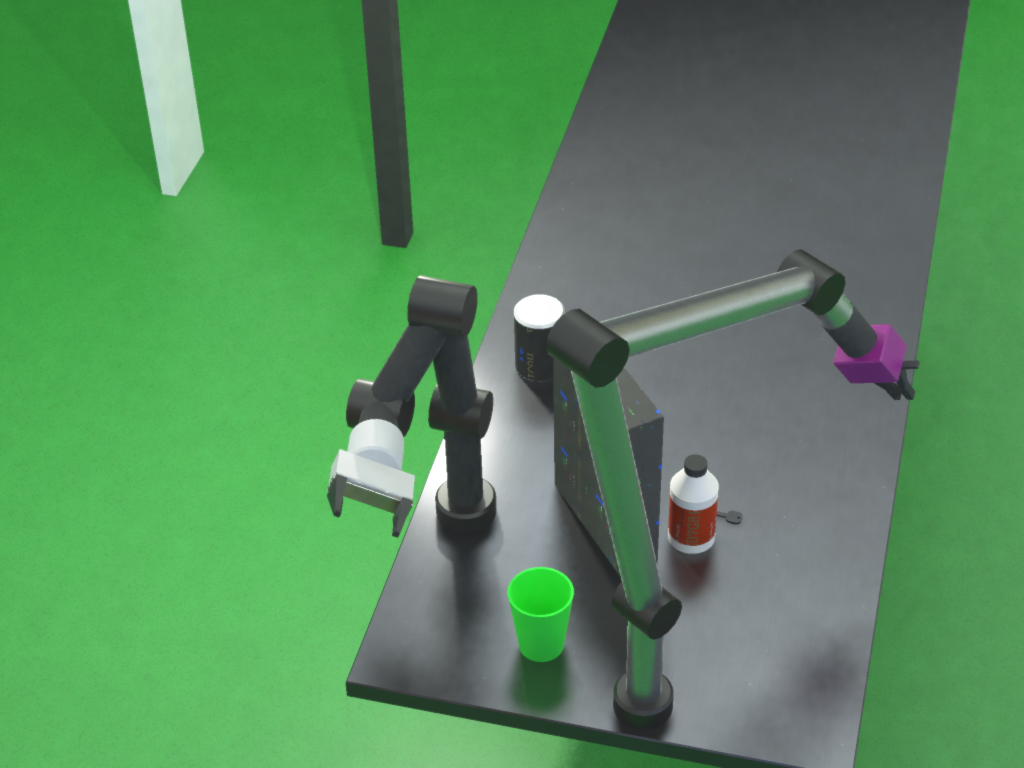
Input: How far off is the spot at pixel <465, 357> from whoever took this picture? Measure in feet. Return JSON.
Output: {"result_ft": 8.0}
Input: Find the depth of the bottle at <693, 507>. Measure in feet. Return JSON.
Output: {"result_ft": 8.3}
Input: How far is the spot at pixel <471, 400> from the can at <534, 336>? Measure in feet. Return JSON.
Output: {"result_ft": 1.1}
